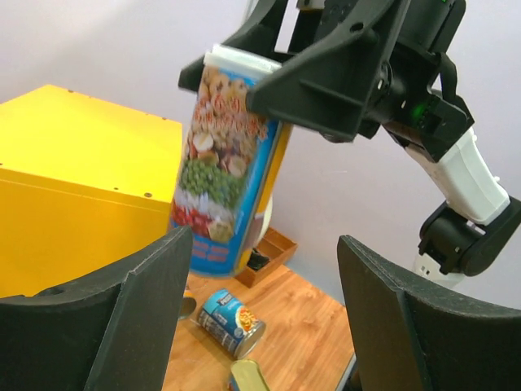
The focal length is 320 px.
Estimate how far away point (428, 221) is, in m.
0.506
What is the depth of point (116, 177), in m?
0.350
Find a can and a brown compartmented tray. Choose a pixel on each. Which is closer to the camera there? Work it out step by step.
Can: pixel (225, 317), depth ≈ 59.8 cm
Brown compartmented tray: pixel (275, 246), depth ≈ 96.4 cm
Comparison: 59.8 < 96.4
Answer: can
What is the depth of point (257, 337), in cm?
62.1
